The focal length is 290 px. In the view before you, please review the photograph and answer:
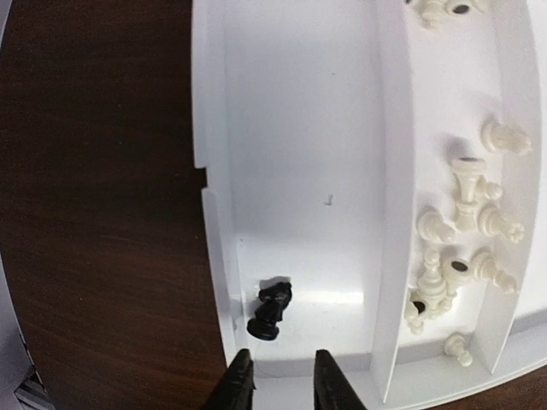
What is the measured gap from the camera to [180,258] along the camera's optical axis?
0.147 metres

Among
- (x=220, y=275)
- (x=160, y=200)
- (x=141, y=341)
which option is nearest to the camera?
(x=220, y=275)

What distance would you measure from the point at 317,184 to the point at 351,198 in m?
0.018

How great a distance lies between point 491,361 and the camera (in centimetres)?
13.5

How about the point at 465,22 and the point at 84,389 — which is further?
the point at 84,389

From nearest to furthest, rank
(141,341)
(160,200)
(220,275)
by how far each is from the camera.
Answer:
(220,275) → (160,200) → (141,341)

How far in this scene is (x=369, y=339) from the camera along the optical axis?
0.157m

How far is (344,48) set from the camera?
0.397 feet

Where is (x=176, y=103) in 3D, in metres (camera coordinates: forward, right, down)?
(0.129, -0.052, -0.054)

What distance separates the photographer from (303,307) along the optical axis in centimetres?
15.1

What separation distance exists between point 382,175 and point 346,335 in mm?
93

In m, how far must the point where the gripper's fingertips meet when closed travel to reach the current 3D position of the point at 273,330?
0.049

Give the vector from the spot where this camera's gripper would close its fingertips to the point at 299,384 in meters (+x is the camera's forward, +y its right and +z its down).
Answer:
(0.061, 0.010, 0.051)

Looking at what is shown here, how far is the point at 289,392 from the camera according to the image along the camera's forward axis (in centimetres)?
14.8

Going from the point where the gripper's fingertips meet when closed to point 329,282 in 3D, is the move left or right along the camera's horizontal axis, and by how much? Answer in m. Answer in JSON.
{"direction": "right", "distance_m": 0.025}

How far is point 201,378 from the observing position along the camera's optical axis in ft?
0.549

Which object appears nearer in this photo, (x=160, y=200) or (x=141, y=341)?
(x=160, y=200)

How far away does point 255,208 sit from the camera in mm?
138

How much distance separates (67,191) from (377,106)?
6.99 inches

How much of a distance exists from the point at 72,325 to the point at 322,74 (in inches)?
8.99

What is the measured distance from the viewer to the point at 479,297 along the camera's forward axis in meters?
0.152

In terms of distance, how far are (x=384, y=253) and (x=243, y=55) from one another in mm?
121

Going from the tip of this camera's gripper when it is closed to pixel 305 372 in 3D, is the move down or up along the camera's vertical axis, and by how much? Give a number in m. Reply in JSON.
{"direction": "down", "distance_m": 0.047}

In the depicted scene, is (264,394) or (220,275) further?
(264,394)

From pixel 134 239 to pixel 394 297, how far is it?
5.50 inches

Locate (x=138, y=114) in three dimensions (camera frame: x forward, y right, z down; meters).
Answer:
(0.130, -0.074, -0.051)

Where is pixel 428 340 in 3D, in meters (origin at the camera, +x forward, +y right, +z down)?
(0.160, 0.097, 0.083)
